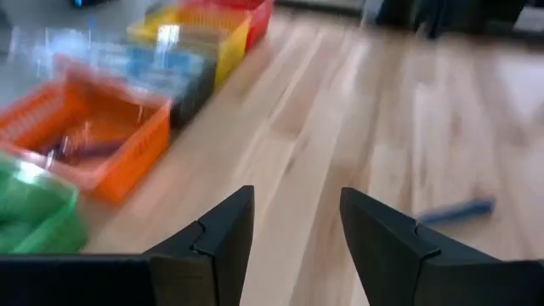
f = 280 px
Looking through the camera, the razor at [460, 211] is about 25.4 cm away.
The camera's distance to the surface at [179, 80] comes out to 34.3 cm.
When the surface at [459, 149] and the surface at [359, 106] are compared by distance to the camera, the closer is the surface at [459, 149].
The surface at [100, 138] has a depth from the camera of 32.3 cm.
From the lens, the surface at [140, 106] is about 29.8 cm away.
The scene depth at the surface at [515, 120] is 35.3 cm.
The estimated depth of the surface at [346, 270] from the camera is 22.5 cm.
